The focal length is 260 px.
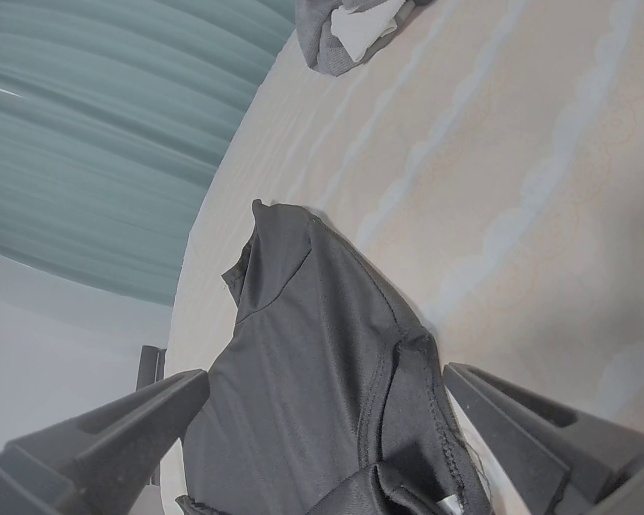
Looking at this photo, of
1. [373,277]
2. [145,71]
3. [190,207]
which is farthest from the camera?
[190,207]

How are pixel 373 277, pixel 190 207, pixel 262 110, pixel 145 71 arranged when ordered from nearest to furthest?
pixel 373 277 < pixel 262 110 < pixel 145 71 < pixel 190 207

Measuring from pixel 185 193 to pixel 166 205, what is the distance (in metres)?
0.18

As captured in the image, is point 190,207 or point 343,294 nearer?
point 343,294

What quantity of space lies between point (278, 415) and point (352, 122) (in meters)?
0.28

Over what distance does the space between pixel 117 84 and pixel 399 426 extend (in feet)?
5.83

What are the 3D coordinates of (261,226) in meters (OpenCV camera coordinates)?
(-0.081, -0.041, 0.337)

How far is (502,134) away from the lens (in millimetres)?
111

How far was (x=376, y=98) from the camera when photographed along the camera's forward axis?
0.21 m

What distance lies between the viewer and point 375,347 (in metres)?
0.14

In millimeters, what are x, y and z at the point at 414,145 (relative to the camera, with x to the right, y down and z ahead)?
(64, -77, 163)

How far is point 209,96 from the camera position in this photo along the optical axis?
1.21 metres

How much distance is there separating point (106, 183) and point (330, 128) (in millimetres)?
1851

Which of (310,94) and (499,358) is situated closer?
(499,358)

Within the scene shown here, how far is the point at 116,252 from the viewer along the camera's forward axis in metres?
1.77

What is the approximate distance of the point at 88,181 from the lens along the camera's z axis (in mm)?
1311

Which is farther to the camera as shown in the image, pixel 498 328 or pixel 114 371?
pixel 114 371

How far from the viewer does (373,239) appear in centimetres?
17.5

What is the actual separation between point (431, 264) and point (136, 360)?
271.0cm

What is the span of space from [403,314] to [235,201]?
534 mm

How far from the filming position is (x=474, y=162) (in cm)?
12.3

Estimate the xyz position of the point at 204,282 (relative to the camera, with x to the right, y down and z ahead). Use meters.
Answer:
(-0.300, 0.067, 0.622)

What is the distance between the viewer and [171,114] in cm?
121.2
